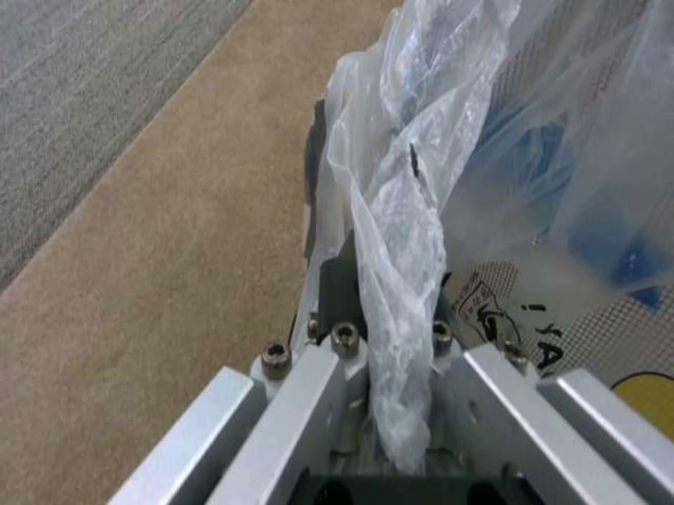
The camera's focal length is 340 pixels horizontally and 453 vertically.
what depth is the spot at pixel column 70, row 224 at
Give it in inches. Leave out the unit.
17.9

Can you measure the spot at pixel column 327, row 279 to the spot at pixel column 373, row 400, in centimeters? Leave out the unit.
3.7

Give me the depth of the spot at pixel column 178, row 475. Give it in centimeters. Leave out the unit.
6.2

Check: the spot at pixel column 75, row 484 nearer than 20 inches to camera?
Yes.

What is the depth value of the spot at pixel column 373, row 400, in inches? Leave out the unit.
3.8

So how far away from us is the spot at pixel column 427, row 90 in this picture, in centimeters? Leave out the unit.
11.7

